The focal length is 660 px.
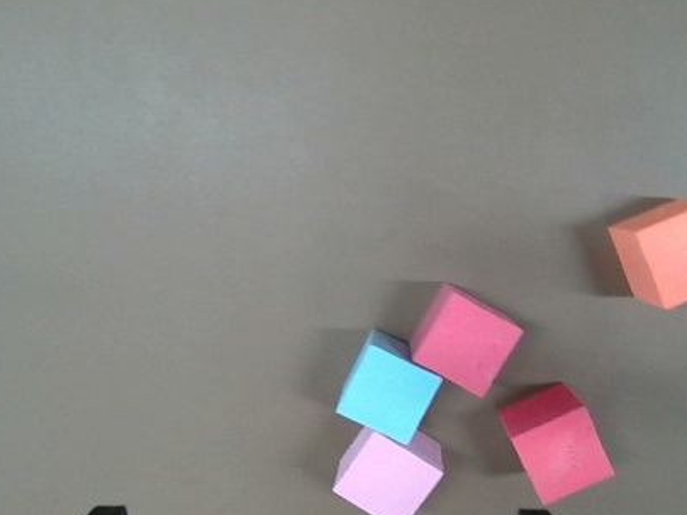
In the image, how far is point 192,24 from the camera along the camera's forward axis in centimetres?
52.2

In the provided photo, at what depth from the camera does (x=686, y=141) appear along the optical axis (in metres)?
0.512

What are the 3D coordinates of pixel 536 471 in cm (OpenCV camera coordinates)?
(14.8, 16.4, 48.7)

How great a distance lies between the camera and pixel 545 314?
21.01 inches

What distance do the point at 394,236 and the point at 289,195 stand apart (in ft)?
0.297

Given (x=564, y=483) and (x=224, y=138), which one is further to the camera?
(x=224, y=138)

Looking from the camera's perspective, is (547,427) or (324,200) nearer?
(547,427)

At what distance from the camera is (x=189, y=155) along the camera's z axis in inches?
21.03

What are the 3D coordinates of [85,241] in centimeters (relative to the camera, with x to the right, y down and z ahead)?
(-21.1, -1.3, 54.6)

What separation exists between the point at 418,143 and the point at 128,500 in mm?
397

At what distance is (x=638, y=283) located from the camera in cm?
50.1

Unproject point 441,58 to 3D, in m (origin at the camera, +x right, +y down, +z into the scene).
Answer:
(0.076, -0.153, 0.515)

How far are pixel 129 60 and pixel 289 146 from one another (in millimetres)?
141

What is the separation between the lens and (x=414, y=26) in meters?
0.514

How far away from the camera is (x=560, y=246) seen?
0.527 meters

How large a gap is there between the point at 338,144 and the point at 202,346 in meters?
0.201

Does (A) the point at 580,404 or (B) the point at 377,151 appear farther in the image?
(B) the point at 377,151

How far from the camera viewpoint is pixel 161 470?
1.859 ft

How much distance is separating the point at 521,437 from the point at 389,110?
0.892ft

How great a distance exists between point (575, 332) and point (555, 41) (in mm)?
231

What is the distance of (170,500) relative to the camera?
1.868ft
